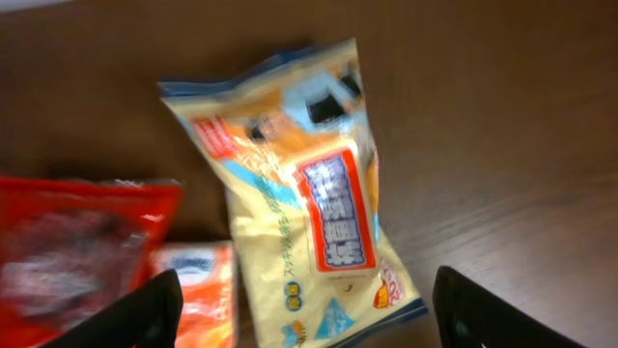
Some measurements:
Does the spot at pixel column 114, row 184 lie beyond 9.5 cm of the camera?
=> Yes.
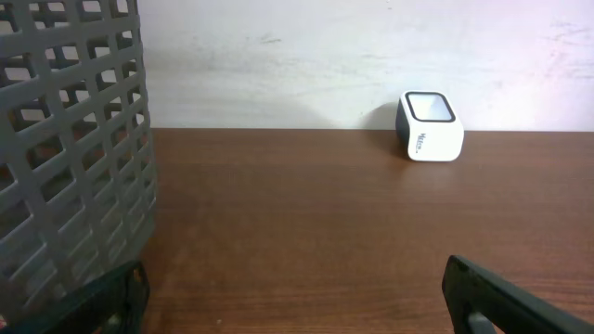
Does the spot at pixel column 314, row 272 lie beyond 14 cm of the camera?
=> Yes.
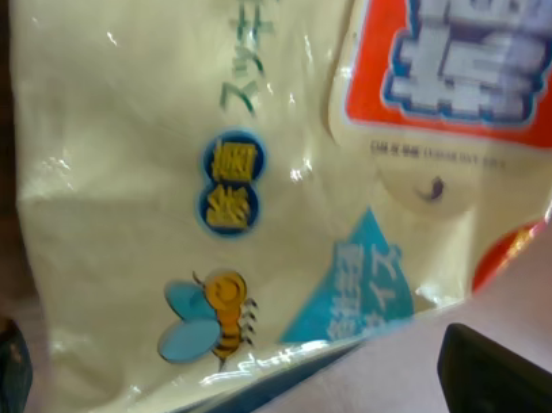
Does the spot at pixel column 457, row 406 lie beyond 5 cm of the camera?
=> Yes.
